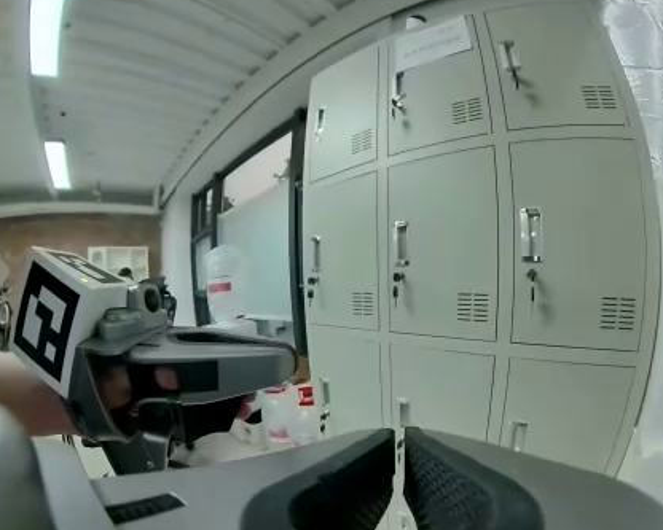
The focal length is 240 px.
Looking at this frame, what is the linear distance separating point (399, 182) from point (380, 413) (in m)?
0.637

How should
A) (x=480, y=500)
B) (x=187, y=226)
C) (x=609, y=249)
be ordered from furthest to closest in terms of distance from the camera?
(x=187, y=226), (x=609, y=249), (x=480, y=500)

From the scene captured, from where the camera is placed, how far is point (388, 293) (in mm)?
593

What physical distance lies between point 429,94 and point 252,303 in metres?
2.380

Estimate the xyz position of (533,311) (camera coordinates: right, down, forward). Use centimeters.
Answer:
(38.8, 7.8, 35.7)

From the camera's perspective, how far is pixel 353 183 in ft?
2.255

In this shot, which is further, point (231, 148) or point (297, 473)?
point (231, 148)

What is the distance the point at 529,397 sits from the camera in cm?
33.9

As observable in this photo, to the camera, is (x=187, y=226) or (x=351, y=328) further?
(x=187, y=226)

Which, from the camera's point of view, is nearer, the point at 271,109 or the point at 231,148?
the point at 271,109

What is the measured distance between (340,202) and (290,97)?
181.5cm

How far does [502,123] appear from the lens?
414mm

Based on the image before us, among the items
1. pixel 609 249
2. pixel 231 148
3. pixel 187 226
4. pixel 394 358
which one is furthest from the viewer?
pixel 187 226

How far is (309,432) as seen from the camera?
1.113 meters

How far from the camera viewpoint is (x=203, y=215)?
145.90 inches

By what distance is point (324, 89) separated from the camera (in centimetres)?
80.9

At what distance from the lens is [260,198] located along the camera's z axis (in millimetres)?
2438

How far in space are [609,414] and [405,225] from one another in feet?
2.085

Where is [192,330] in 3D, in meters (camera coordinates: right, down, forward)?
(-0.117, 0.049, 0.192)

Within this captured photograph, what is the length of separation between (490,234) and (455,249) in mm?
82

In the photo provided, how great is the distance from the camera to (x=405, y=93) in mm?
587

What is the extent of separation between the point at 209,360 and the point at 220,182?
3565 millimetres

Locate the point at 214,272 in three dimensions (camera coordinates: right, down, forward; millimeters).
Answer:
(-798, 37, 1658)
